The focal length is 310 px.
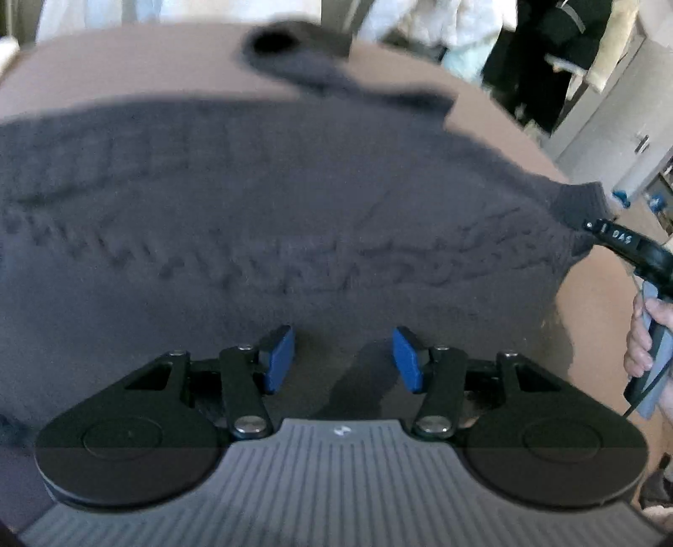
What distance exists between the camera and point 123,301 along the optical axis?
0.141 m

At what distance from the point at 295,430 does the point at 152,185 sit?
0.193 m

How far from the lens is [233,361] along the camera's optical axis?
0.093m

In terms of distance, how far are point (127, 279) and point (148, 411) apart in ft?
0.385

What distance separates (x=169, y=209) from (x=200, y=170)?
4.1 cm

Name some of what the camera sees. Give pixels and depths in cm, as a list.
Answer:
- dark grey knit sweater (260, 202): 20.2 cm

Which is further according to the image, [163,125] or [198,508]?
[163,125]

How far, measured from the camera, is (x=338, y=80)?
34.9 centimetres

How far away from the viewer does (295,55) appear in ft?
1.178

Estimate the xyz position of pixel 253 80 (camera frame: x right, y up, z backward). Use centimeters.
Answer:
(-10.6, 23.6, -32.0)

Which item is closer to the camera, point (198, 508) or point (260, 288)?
point (198, 508)

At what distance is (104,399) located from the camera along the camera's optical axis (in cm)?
6.2

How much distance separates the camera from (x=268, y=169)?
219mm

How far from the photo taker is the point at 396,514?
0.044m

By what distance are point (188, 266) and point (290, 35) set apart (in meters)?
0.387

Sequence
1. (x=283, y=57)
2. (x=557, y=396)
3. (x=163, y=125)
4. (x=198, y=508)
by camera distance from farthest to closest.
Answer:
1. (x=283, y=57)
2. (x=163, y=125)
3. (x=557, y=396)
4. (x=198, y=508)

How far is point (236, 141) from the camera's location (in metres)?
0.224

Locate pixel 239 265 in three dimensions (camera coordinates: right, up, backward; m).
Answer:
(-0.058, 0.006, -0.173)
